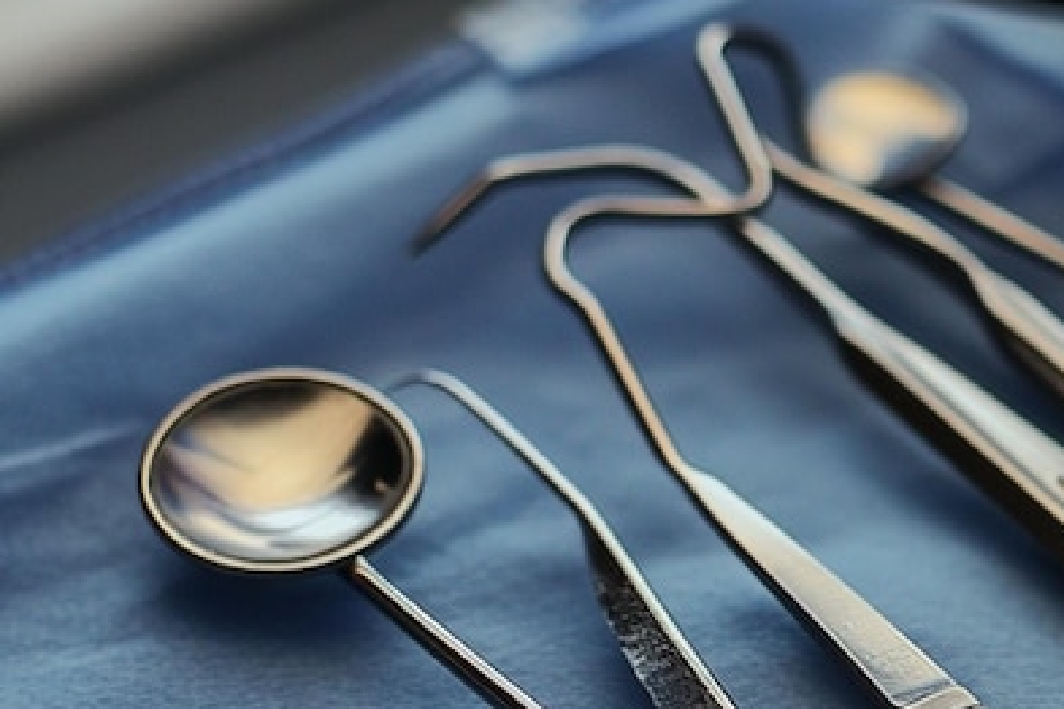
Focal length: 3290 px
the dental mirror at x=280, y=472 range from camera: 27.0 centimeters
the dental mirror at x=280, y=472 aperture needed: 2.3 centimeters
